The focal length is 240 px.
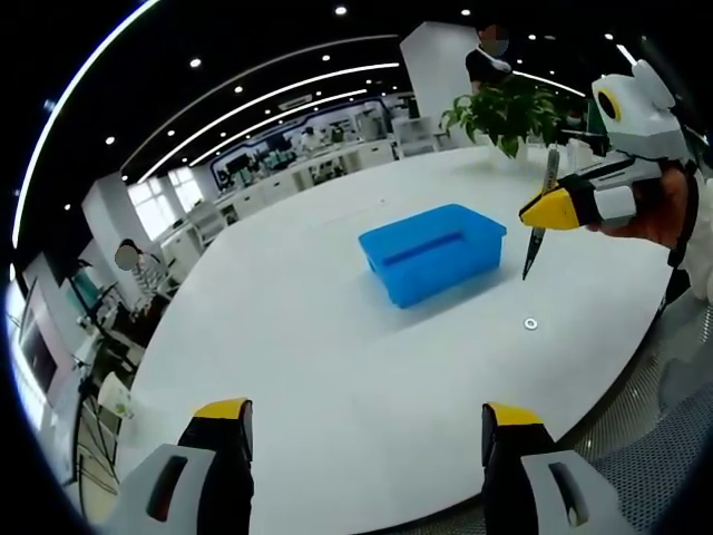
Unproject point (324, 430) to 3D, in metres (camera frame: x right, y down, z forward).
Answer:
(-0.040, 0.123, 0.178)

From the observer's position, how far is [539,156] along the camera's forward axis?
707 millimetres

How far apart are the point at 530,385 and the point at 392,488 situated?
0.458 feet

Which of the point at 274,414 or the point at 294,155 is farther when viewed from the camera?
the point at 294,155

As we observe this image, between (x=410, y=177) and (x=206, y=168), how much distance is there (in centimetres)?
623.4

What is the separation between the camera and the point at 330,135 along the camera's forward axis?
14.925ft

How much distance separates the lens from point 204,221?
2255 mm

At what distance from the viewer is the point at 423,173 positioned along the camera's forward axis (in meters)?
0.710

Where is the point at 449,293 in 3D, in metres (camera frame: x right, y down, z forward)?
(0.094, 0.004, 0.266)

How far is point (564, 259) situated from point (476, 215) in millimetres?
148

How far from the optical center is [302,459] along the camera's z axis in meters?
0.158

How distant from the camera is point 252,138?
4282 mm

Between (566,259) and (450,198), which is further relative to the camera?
(450,198)

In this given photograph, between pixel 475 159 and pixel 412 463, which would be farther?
pixel 475 159

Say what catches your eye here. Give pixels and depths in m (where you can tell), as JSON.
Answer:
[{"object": "washer", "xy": [531, 323], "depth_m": 0.199}, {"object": "container", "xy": [433, 251]}, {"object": "tweezers", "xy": [537, 232], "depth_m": 0.151}]

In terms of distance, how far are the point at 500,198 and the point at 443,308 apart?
35.1 cm

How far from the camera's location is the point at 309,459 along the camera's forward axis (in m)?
0.157

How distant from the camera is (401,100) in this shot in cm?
449.5
